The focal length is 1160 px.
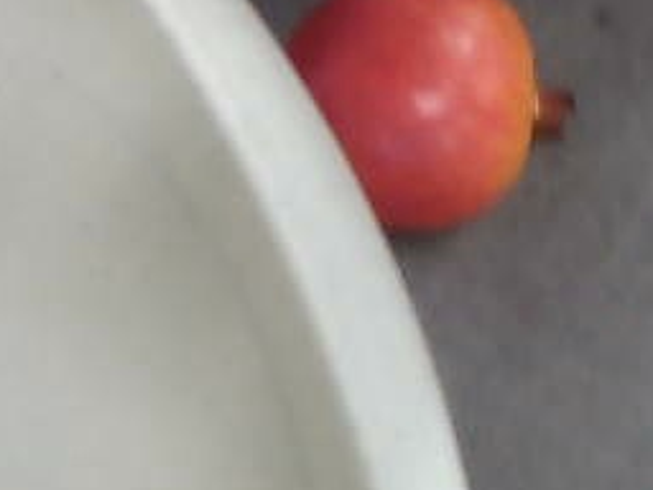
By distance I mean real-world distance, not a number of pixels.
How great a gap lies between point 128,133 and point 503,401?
24.2 centimetres

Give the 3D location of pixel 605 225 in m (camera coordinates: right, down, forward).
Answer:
(0.093, -0.007, 0.380)

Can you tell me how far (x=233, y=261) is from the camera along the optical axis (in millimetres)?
142

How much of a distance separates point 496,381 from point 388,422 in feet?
0.95

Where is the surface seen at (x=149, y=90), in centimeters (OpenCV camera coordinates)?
(-2.1, -1.8, 14.4)

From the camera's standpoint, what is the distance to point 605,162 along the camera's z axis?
38.7 cm

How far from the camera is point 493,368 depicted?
0.37 meters

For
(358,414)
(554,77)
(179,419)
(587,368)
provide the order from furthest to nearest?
(554,77)
(587,368)
(179,419)
(358,414)

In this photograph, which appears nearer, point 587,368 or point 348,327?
point 348,327

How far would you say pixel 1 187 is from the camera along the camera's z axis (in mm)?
170

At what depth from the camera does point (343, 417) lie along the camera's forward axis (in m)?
0.09

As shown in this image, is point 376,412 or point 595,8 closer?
point 376,412

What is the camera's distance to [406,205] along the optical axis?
0.35 metres

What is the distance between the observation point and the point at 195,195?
0.14m

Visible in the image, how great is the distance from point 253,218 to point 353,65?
0.21 meters

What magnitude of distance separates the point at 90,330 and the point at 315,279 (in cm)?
8.4

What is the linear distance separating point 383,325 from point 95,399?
86 mm

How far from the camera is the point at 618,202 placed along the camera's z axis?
38.2cm

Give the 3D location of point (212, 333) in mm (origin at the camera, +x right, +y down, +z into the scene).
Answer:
(-14, 11, 147)

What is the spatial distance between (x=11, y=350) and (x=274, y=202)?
0.10 meters

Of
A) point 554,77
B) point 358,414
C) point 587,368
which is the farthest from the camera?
point 554,77

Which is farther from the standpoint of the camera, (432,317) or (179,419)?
(432,317)

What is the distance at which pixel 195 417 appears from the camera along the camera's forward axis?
152 mm
